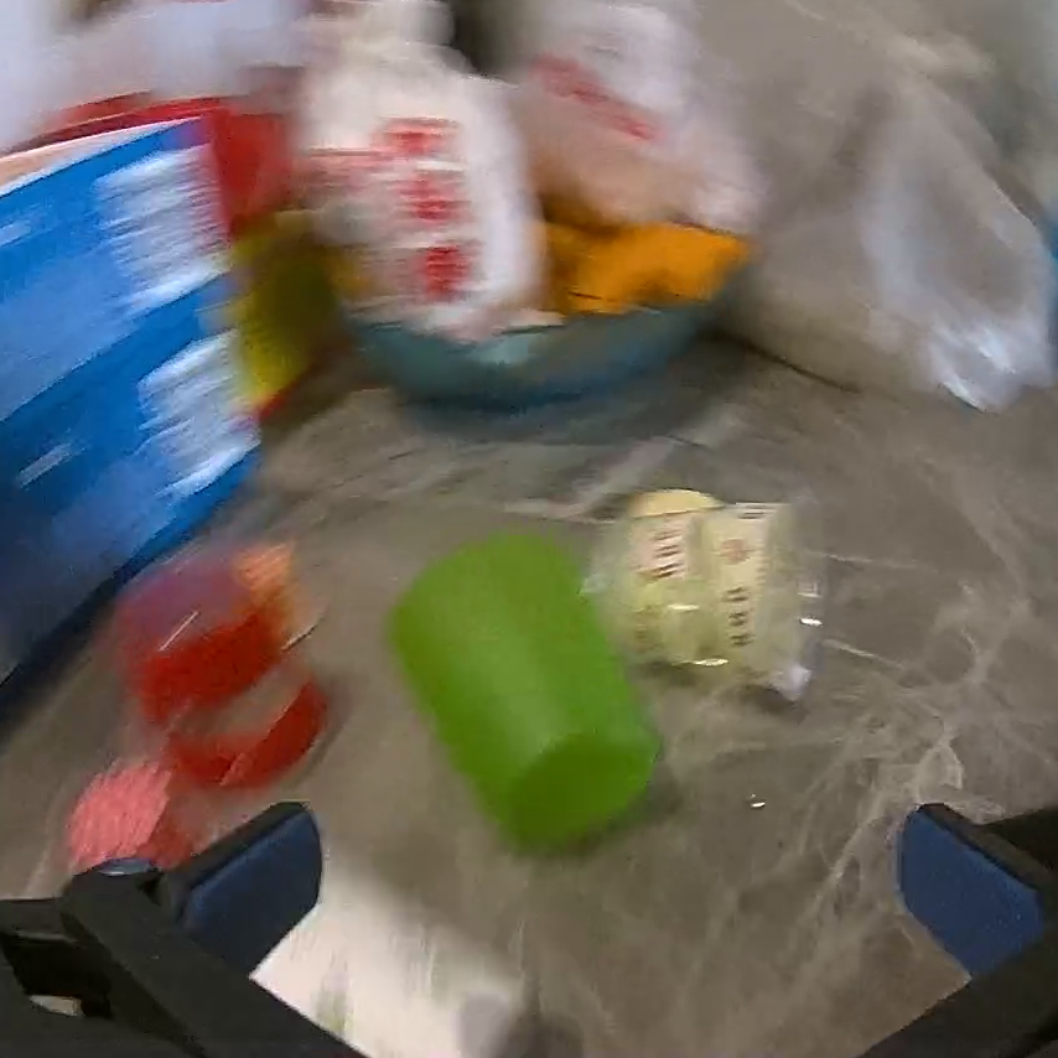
Estimate the physical length of the green plastic cup from the picture. Measure in inches.
about 4.1 inches
Width of the green plastic cup please. Measure in inches.
about 2.5 inches
